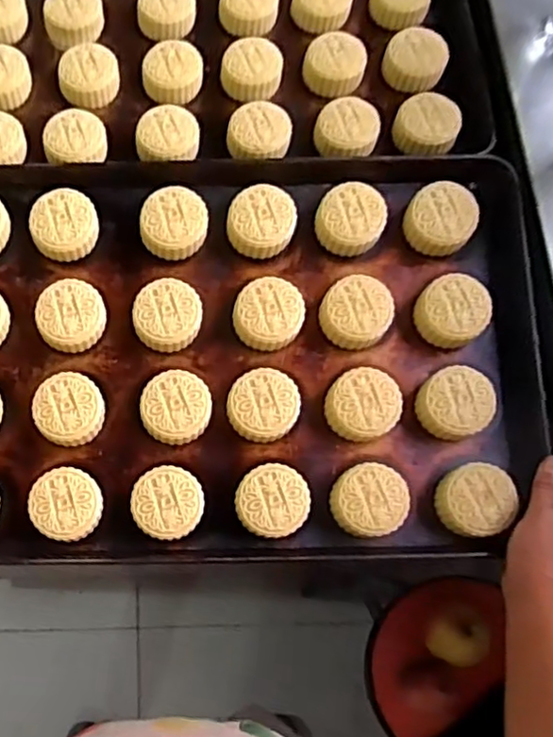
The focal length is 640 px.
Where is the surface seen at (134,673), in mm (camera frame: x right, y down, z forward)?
(-299, 652, 1244)

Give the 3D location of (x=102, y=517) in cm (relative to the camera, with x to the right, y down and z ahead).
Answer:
(-16.4, 14.1, 56.6)

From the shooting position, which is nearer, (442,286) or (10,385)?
(10,385)

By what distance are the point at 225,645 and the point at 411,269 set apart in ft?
2.957

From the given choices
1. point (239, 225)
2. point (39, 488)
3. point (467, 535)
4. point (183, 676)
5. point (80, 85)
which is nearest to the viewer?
point (39, 488)

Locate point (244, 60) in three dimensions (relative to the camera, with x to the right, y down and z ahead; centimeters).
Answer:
(-4.3, -32.7, 76.5)

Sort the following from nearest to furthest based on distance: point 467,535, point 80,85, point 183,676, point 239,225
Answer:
point 467,535 → point 239,225 → point 80,85 → point 183,676

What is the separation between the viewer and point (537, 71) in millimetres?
825

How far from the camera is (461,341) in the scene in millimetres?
662

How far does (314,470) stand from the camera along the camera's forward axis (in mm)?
614

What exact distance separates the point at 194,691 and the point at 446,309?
3.193ft

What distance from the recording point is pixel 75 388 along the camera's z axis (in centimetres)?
57.9

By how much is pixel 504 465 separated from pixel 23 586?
106.9 cm

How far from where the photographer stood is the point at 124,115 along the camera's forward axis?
2.490ft

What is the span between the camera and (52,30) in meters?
0.775

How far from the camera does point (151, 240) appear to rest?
642mm

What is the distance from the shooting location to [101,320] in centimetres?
61.8

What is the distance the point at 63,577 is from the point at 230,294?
932 millimetres

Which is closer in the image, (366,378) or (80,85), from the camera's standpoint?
(366,378)

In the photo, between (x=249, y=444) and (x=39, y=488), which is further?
(x=249, y=444)

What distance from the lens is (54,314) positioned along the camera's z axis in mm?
598

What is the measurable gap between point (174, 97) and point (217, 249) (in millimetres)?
202

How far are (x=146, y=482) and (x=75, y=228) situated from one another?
262 mm
